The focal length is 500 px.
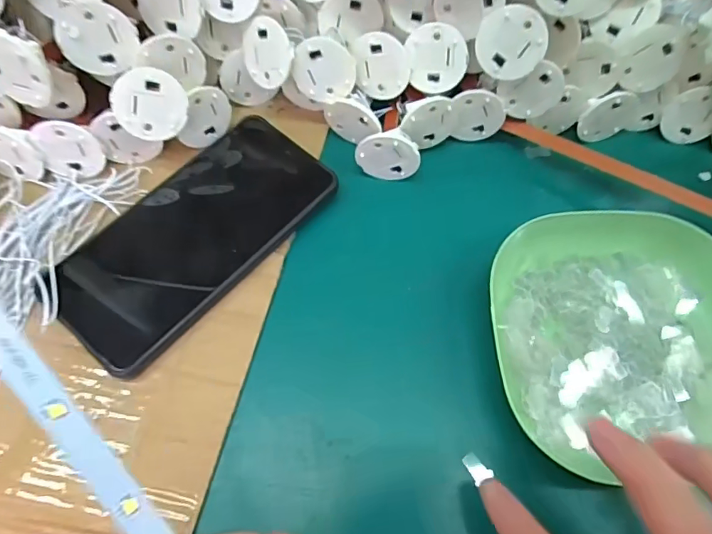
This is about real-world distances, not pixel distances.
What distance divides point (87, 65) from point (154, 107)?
1.60 inches

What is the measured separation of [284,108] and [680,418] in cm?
29.7

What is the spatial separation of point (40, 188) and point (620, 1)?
0.36 meters

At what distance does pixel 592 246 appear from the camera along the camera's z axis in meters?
0.30

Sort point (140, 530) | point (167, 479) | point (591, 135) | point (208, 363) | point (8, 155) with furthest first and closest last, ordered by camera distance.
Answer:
point (591, 135), point (8, 155), point (208, 363), point (167, 479), point (140, 530)

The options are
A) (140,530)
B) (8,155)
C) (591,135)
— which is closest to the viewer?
(140,530)

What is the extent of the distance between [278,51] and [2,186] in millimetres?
180

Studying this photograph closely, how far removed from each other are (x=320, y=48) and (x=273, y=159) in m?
0.16

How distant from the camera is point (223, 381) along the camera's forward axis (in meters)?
0.26

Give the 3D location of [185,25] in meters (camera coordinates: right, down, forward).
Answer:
(-0.098, -0.140, 0.297)

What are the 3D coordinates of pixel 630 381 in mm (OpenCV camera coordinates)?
(145, 60, 257)

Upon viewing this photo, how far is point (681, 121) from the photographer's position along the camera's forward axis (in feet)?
1.09

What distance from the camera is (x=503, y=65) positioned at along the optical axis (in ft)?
0.95

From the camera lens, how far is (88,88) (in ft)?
1.02

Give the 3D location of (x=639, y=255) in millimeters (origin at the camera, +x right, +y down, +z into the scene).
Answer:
(169, -6, 292)

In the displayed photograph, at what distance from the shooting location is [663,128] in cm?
33.6

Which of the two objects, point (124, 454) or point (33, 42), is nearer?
point (124, 454)

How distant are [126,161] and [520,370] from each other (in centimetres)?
26.4

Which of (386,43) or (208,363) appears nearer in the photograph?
(208,363)

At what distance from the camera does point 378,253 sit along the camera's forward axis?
0.32 metres

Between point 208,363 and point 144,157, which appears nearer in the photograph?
point 208,363

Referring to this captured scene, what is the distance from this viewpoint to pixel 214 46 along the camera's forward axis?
0.32 meters

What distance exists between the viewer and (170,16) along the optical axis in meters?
0.29
